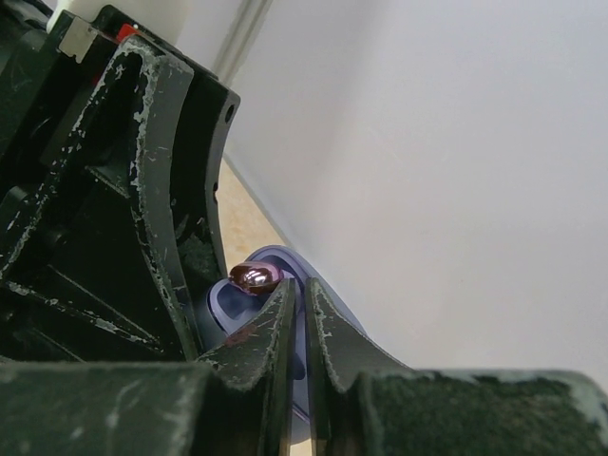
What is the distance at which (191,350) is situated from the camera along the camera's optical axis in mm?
129

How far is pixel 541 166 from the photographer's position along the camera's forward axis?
0.483 meters

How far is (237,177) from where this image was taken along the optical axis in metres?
0.777

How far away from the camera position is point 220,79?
76.1 centimetres

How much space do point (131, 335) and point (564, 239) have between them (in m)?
0.506

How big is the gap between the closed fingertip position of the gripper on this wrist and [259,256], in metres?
0.019

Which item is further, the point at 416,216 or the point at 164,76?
the point at 416,216

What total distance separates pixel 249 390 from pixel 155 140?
87 mm

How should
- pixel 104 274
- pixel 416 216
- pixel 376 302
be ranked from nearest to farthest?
pixel 104 274 → pixel 416 216 → pixel 376 302

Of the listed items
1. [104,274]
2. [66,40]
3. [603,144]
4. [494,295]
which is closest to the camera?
[66,40]

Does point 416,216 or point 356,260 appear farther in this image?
point 356,260

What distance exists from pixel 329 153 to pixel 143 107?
577 mm

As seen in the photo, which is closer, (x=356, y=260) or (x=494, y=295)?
(x=494, y=295)

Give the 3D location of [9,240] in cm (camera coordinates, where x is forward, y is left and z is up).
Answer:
(10.9, 7.8, -0.3)

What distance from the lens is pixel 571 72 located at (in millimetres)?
451

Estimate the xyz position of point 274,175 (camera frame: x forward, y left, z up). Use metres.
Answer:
(0.744, 0.054, 0.095)

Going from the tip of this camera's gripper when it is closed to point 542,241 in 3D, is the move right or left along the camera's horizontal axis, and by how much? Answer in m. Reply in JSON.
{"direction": "right", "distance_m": 0.293}

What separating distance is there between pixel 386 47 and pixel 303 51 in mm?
148

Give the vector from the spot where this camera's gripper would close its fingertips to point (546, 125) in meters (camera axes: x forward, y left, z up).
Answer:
(0.325, -0.286, 0.141)

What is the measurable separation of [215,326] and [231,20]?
690 mm

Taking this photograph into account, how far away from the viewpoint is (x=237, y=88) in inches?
30.27

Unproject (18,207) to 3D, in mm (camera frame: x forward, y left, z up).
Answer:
(108, 75, 5)

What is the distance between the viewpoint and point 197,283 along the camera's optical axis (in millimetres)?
159

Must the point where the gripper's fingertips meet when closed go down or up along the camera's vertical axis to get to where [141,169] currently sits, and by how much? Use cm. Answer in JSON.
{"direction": "up", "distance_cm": 3.7}

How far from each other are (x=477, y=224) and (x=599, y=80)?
20.8cm

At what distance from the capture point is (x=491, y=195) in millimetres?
523

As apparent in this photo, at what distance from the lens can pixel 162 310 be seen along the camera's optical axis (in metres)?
0.126
